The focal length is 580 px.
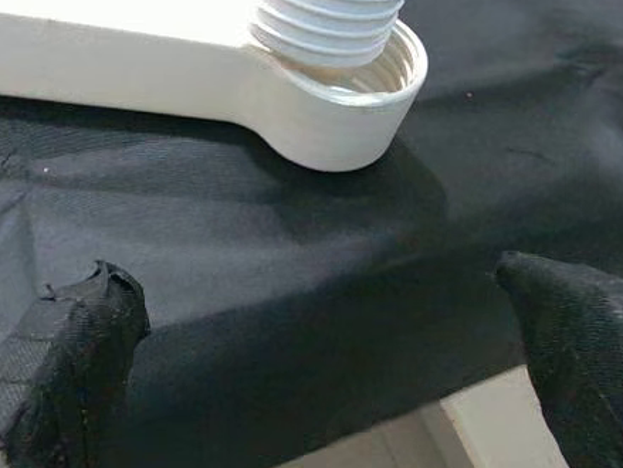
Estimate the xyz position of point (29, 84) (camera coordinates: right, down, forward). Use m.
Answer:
(-0.105, -0.056, 0.210)

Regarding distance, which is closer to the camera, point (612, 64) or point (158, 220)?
point (158, 220)

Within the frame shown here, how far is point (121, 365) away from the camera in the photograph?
3.52 inches

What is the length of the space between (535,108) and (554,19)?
95mm

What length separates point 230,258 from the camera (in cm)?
20.0

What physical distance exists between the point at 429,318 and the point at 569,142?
4.60 inches

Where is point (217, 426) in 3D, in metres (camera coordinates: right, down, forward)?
(-0.032, 0.066, 0.198)

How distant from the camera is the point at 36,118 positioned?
0.719ft

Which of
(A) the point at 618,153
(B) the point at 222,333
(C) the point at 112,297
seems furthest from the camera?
(A) the point at 618,153

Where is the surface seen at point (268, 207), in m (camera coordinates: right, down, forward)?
(-0.016, -0.010, 0.217)

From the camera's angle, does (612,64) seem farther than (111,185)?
Yes

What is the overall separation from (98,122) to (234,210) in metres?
0.067

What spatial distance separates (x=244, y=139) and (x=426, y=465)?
72.5 cm

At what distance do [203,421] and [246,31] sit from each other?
0.455 feet

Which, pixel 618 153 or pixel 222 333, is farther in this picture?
pixel 618 153

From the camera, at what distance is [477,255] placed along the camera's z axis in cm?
23.4

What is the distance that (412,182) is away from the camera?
0.786 ft

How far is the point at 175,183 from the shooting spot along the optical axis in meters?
0.215

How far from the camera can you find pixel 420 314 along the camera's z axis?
0.756ft

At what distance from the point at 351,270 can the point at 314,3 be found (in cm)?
9.1

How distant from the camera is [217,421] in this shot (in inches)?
7.76

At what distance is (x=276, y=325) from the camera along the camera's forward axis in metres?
0.198

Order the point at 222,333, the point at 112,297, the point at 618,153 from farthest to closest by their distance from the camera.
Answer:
the point at 618,153 > the point at 222,333 > the point at 112,297
